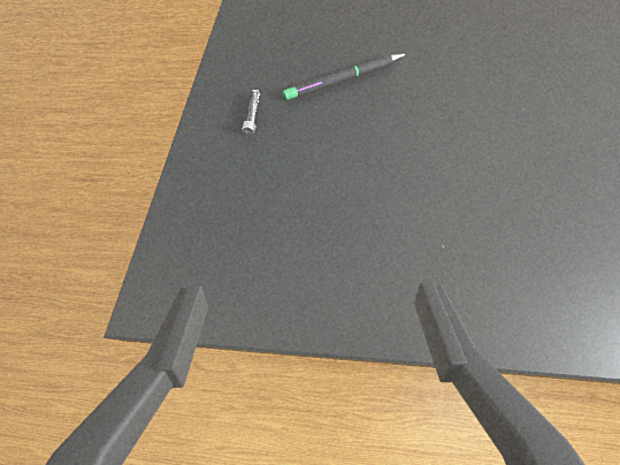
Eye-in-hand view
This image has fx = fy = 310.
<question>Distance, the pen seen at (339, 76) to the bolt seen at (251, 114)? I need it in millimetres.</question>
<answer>101mm</answer>
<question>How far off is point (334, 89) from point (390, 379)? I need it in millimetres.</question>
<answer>932mm</answer>
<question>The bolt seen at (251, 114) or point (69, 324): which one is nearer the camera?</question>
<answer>the bolt seen at (251, 114)</answer>
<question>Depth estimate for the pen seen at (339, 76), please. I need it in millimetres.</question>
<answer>321mm</answer>
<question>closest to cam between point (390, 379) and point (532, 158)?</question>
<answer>point (532, 158)</answer>
